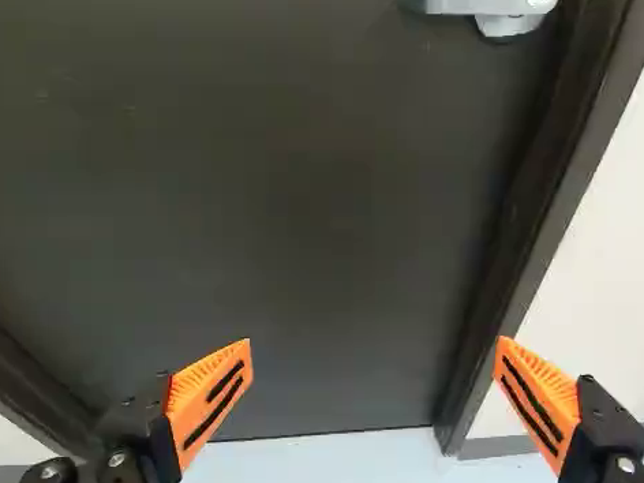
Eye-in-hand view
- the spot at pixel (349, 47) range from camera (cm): 37.9
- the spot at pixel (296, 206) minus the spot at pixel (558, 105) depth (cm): 13.8
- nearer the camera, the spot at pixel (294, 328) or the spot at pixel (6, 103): spot at pixel (6, 103)
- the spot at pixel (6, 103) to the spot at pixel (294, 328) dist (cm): 50.0
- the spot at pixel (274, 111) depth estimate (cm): 42.2
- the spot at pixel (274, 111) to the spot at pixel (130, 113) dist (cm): 17.1
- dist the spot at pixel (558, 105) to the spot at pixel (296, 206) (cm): 35.3
